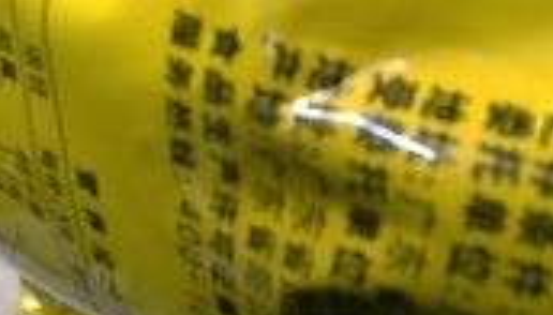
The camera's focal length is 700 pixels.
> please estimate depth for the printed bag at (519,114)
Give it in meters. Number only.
0.050
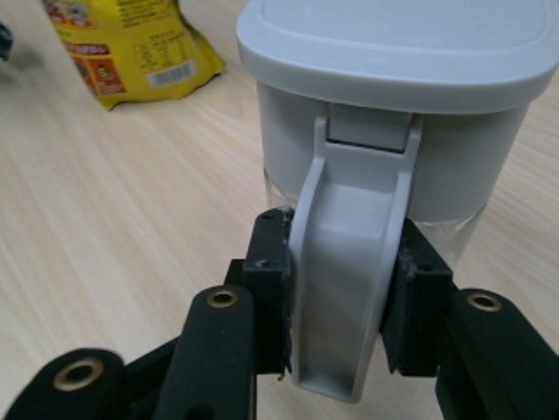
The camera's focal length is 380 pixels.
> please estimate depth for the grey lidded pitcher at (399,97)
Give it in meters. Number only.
0.066
